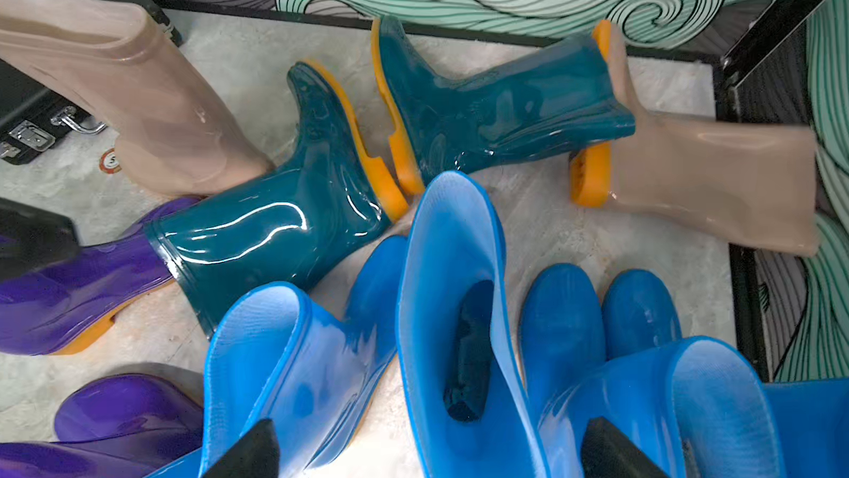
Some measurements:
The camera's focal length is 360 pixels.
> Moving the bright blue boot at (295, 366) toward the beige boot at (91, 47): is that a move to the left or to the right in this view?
left
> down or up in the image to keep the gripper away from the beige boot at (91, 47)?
down
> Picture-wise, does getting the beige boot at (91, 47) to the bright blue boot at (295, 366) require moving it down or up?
down
